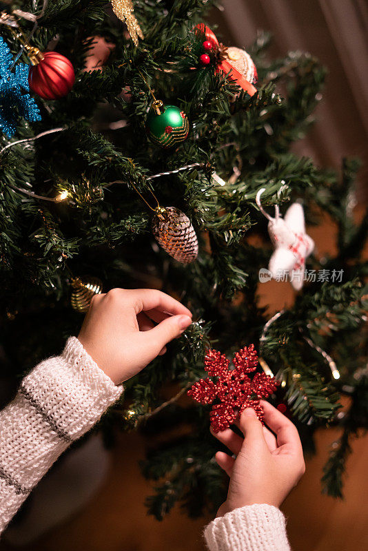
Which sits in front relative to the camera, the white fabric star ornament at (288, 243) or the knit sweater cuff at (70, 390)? knit sweater cuff
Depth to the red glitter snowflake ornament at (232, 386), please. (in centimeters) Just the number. 61.4
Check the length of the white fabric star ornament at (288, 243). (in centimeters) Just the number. 13.5
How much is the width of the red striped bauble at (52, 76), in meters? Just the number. 0.046
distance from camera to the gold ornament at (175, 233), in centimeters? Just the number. 55.4
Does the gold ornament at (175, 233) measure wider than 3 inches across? No
